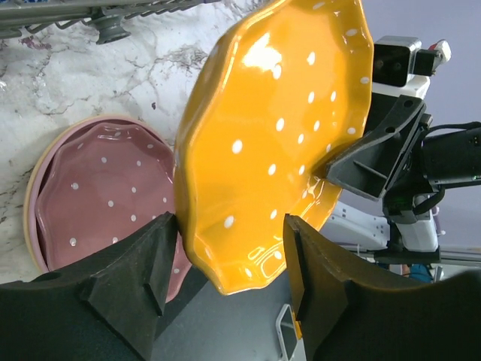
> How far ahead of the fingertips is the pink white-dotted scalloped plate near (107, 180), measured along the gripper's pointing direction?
11.1 centimeters
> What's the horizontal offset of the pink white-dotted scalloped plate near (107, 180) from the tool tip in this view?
12.9 centimeters to the left
